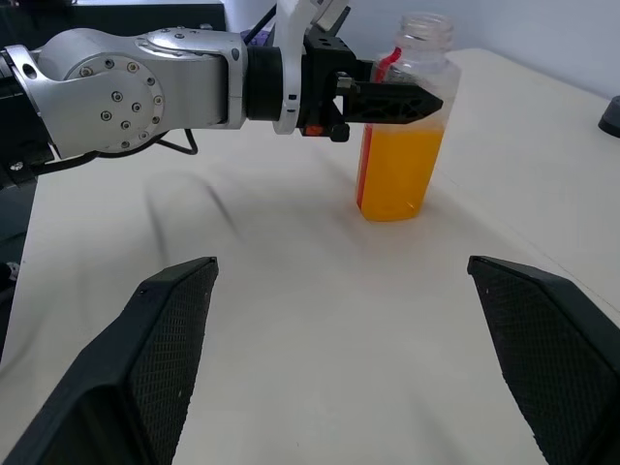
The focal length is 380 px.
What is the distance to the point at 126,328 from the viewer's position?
65 mm

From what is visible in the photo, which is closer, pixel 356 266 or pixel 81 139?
pixel 81 139

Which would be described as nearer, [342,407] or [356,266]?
[342,407]

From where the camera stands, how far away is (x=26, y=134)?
0.689 ft

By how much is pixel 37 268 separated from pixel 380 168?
11.18 inches

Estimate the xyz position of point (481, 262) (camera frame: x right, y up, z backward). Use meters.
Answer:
(0.046, -0.008, -0.099)

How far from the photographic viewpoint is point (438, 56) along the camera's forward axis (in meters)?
0.273

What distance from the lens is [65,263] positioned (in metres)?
0.299

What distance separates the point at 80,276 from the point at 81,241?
0.138 feet

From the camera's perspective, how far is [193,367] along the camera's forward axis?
0.082 m

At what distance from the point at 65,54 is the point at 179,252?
6.11 inches

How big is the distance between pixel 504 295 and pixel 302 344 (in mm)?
176

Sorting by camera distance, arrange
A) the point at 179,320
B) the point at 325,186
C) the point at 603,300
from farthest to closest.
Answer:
1. the point at 325,186
2. the point at 603,300
3. the point at 179,320

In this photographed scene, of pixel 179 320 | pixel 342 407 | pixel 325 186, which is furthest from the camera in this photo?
pixel 325 186

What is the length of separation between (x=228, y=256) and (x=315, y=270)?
2.80 inches

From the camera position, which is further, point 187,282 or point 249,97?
point 249,97

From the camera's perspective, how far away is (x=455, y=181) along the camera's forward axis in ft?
1.315

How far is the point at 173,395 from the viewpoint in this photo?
0.233 feet

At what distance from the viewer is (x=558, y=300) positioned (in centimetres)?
7.1

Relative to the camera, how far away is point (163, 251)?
0.310m

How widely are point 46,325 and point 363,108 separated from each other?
261mm

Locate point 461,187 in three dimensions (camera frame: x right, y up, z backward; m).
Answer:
(0.162, 0.047, -0.391)

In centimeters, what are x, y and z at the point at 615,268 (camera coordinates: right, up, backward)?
(25.3, -2.9, -30.8)
